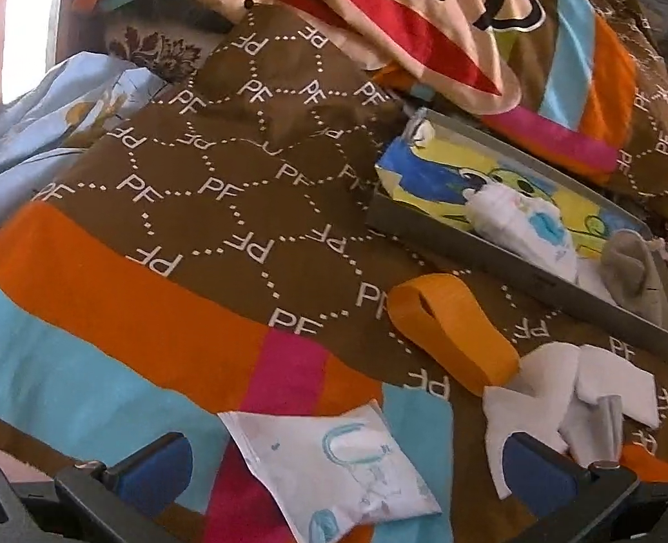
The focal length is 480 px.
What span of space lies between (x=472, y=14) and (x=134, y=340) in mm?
578

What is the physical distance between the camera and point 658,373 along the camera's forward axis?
37.9cm

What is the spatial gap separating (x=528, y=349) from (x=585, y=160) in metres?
0.366

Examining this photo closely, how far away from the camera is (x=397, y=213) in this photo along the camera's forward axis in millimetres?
411

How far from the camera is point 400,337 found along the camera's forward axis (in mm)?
337

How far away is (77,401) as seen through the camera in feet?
0.689

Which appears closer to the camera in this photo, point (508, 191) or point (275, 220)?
point (275, 220)

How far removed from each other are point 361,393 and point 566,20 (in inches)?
25.32

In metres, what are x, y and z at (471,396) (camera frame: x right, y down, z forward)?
(0.093, 0.083, 0.309)

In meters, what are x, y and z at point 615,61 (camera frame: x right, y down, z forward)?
(0.410, -0.324, 0.579)

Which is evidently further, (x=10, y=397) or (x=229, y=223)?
(x=229, y=223)

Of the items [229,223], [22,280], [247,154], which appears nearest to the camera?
[22,280]

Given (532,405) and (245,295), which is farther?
(245,295)

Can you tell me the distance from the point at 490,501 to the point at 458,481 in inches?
0.89

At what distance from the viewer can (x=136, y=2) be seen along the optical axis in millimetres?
535

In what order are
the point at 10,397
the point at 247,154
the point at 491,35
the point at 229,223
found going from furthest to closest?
the point at 491,35, the point at 247,154, the point at 229,223, the point at 10,397

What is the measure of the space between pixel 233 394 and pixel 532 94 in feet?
1.818

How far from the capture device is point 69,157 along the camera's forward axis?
357mm

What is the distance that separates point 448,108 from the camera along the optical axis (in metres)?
0.608

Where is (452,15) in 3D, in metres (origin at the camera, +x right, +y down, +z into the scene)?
(0.151, -0.339, 0.556)

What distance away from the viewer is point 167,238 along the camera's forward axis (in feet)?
1.073

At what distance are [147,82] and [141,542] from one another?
0.541m

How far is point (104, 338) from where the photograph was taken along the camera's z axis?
0.805ft
